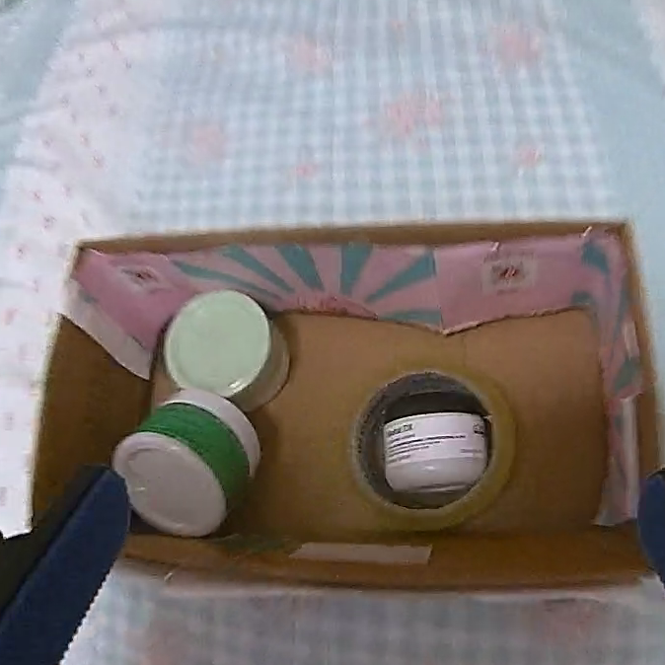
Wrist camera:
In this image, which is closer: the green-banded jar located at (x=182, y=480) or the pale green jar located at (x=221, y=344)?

The green-banded jar.

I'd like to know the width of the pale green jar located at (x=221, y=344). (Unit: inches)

3.0 inches.

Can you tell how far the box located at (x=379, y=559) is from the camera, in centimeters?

25.2 centimeters.

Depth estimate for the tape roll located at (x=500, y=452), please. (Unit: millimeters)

301 millimeters.

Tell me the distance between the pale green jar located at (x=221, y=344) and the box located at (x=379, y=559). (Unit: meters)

0.156 meters.

